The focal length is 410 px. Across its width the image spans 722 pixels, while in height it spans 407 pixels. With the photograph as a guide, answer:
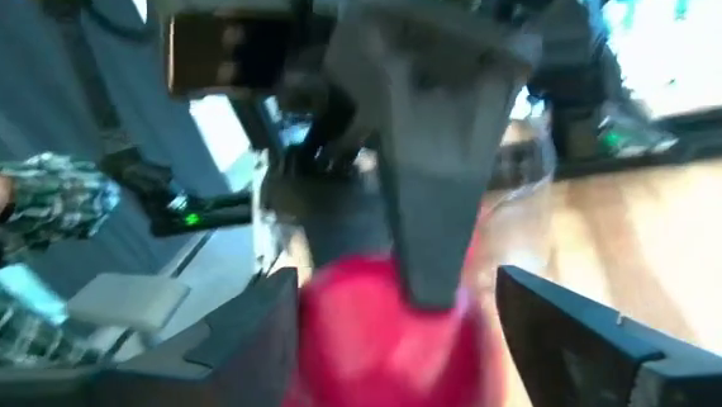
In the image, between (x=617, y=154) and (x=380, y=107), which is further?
(x=617, y=154)

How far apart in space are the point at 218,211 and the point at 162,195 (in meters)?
0.089

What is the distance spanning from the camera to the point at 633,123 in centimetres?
42.9

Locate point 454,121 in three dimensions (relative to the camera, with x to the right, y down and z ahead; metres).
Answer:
(0.028, -0.024, 0.122)

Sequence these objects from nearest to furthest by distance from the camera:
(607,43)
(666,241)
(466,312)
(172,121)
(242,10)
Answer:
(466,312) → (242,10) → (666,241) → (607,43) → (172,121)

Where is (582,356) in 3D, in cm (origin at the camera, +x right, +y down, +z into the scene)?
(3.8, 2.7, 6.9)

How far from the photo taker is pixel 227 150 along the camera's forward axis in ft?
7.764

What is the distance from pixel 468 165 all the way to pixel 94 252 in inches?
82.10

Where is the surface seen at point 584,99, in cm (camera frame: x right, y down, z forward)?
(22.1, -10.2, 40.2)

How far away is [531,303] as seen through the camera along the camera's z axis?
0.086 metres

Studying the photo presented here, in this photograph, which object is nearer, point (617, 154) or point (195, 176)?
point (617, 154)

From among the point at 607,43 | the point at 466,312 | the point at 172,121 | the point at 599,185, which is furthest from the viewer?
the point at 172,121

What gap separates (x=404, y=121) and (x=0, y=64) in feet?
6.212

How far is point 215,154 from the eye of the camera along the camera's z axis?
226.4 cm

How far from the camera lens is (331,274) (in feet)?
0.366

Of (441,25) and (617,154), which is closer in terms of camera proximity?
(441,25)

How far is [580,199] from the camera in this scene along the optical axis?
0.415 m

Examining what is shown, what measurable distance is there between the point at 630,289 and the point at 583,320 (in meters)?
0.294

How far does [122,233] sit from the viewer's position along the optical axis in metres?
1.948

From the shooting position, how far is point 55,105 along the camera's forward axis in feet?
5.244

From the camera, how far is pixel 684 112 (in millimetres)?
443

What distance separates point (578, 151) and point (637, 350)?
42.7 cm

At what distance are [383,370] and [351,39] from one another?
0.287 ft
